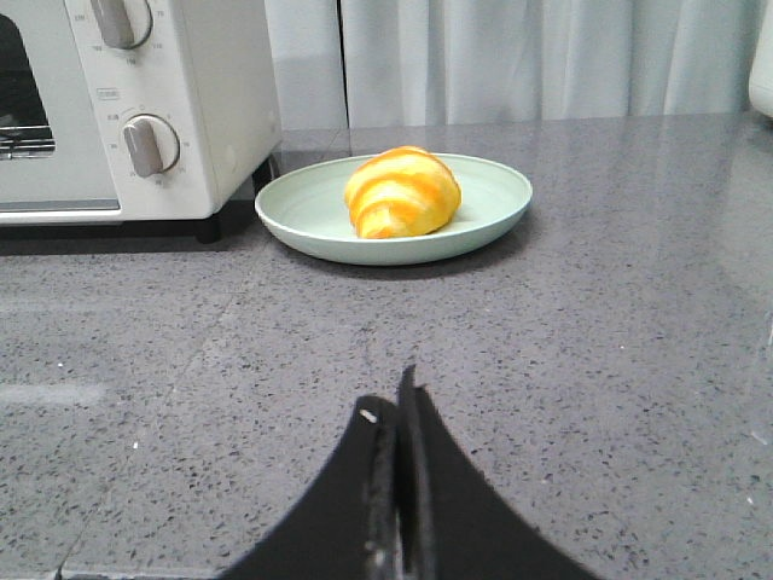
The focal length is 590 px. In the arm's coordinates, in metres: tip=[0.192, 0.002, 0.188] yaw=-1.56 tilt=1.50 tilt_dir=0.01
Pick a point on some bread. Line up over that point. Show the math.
Bread: at (401, 192)
Where the gripper would land: below the image
Offset right in the image ≈ 0.006 m
Offset up in the image ≈ 0.286 m
Image right, in the arm's axes = (cos(yaw), sin(yaw)) = (cos(-1.56), sin(-1.56)) = (0.011, -1.000)
Image up, in the arm's axes = (-sin(yaw), cos(yaw)) = (1.000, 0.011)
Move = offset right × image right + offset up × image up = 0.006 × (0.011, -1.000) + 0.286 × (1.000, 0.011) = (0.286, -0.003) m
Goal = tip + move = (0.192, 0.002) + (0.286, -0.003) = (0.478, -0.001) m
Length of the move = √(0.286² + (-0.003)²) = 0.286 m
Lined up already (within 0.02 m)? 0.286 ≥ 0.02, so no
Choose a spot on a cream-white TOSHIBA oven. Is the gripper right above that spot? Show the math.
Cream-white TOSHIBA oven: at (219, 109)
Where the gripper would land: below the image
Offset right in the image ≈ -0.112 m
Offset up in the image ≈ 0.319 m
Image right, in the arm's axes = (cos(yaw), sin(yaw)) = (cos(-1.56), sin(-1.56)) = (0.011, -1.000)
Image up, in the arm's axes = (-sin(yaw), cos(yaw)) = (1.000, 0.011)
Move = offset right × image right + offset up × image up = -0.112 × (0.011, -1.000) + 0.319 × (1.000, 0.011) = (0.318, 0.116) m
Goal = tip + move = (0.192, 0.002) + (0.318, 0.116) = (0.510, 0.118) m
Length of the move = √(0.318² + 0.116²) = 0.338 m
Lined up (within 0.02 m)? 0.338 ≥ 0.02, so no
